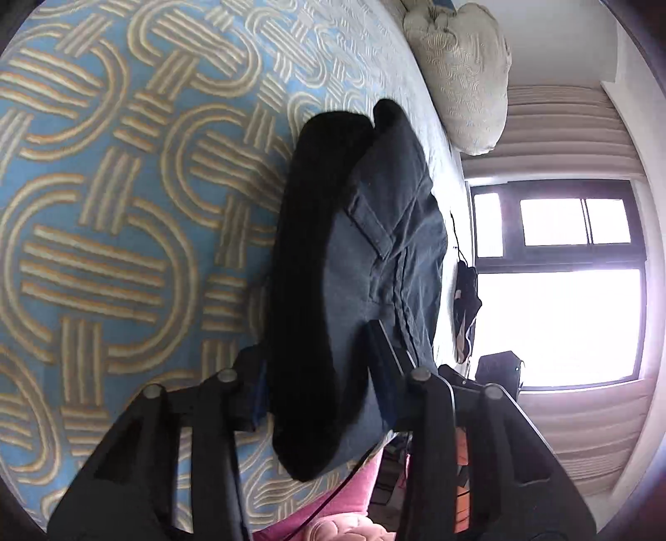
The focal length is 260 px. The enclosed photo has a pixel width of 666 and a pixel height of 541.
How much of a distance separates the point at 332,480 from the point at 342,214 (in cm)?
21.6

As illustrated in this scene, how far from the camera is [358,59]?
245 millimetres

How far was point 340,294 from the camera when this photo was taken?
110 mm

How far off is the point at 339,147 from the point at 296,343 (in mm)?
97

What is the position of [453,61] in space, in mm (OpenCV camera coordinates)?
(411, -637, 535)

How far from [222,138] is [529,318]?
2.00m

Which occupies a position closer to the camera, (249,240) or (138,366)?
(138,366)

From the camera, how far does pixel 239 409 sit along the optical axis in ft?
0.22

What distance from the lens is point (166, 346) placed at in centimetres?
8.8

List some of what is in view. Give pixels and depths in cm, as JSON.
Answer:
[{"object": "pants", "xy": [354, 271], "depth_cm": 12.0}, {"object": "bed", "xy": [104, 208], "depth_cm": 6.9}]

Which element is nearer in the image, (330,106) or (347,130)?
(347,130)

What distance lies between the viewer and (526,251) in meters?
1.44

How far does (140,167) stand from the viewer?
0.08m

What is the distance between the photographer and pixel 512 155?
1425 millimetres

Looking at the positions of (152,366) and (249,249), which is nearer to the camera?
(152,366)

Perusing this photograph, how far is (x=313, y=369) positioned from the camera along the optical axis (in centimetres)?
10.1

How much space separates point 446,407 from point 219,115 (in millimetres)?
157

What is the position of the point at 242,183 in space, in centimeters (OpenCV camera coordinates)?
(-4.0, -4.2, 12.3)
